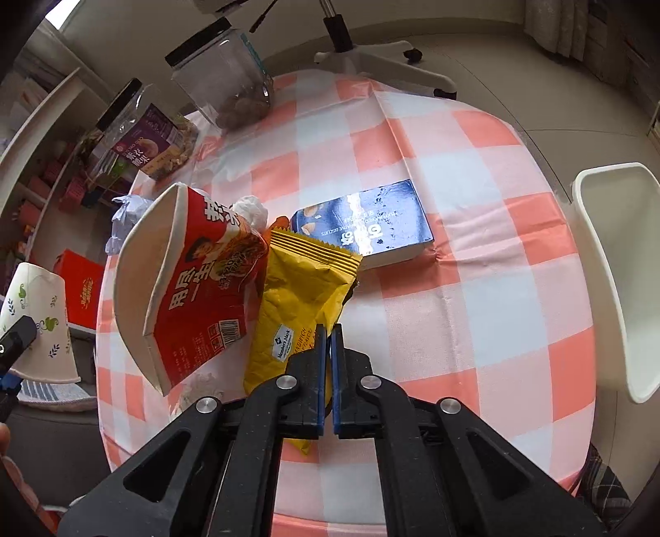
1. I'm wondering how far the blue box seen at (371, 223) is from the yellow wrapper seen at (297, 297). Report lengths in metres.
Looks like 0.069m.
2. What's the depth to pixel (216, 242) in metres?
Close to 0.119m.
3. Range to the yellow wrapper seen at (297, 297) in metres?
0.136m or so.
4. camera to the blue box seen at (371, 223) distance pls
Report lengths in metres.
The depth is 0.162m.
